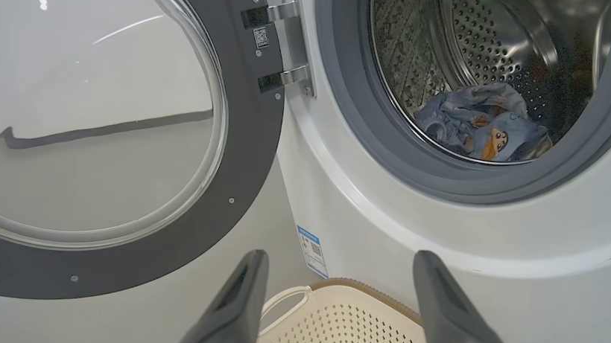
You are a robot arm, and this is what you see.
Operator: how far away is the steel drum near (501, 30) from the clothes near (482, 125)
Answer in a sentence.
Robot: Between the clothes near (482, 125) and the steel drum near (501, 30), the distance is 170mm.
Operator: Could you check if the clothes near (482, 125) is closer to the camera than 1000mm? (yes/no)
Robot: Yes
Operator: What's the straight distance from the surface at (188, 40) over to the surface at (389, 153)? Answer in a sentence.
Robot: In the real scene, the surface at (188, 40) and the surface at (389, 153) are separated by 249mm, point to point.
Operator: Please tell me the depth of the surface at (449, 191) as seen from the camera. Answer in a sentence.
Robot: In this image, the depth of the surface at (449, 191) is roughly 382mm.
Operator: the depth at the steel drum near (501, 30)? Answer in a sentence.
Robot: The steel drum near (501, 30) appears at a camera distance of 564mm.
